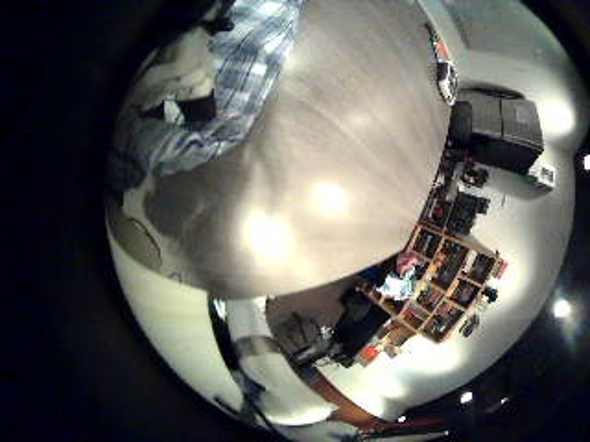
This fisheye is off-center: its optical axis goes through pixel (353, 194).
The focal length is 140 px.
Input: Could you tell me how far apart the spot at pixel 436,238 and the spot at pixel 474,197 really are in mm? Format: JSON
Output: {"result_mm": 807}
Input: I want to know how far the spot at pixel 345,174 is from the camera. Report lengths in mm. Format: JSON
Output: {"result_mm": 232}
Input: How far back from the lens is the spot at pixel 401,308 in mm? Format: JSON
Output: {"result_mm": 1747}
